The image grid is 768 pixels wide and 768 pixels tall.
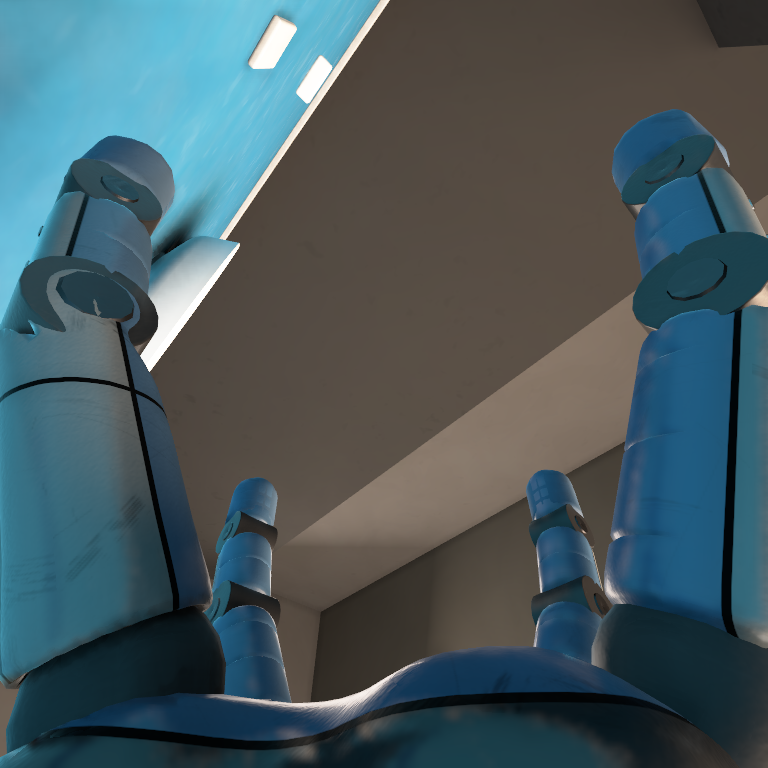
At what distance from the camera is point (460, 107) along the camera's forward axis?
3.170 feet

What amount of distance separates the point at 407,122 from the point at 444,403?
88.0 centimetres

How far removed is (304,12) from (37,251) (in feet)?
1.211

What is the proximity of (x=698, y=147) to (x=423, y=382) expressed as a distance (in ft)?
4.521

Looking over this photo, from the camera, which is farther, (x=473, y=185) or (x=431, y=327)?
(x=431, y=327)

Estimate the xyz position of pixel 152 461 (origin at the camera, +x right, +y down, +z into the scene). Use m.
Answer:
(-0.029, 0.010, 0.052)

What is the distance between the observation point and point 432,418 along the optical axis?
155.3 centimetres

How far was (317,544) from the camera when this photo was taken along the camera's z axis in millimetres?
2246

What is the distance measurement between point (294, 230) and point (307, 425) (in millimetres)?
724

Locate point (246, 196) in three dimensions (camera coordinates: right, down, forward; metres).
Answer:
(-0.300, -0.409, 0.910)

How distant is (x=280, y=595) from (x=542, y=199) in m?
2.565

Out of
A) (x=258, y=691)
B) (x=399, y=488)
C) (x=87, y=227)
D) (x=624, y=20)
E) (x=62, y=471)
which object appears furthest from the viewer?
(x=399, y=488)

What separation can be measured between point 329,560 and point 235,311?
161.8 centimetres

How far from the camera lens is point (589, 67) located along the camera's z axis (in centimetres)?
92.1

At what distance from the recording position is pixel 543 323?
1.310 meters

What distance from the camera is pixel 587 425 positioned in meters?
1.717

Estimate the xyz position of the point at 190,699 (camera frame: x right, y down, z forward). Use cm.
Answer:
(-1.7, 2.8, 3.8)

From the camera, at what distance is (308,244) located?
1.159m

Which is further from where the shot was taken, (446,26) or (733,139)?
(733,139)

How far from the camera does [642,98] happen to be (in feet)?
3.136

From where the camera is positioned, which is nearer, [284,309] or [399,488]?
[284,309]

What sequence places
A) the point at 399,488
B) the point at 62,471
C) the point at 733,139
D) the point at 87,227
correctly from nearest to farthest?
the point at 62,471 < the point at 87,227 < the point at 733,139 < the point at 399,488

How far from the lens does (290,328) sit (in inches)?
51.99
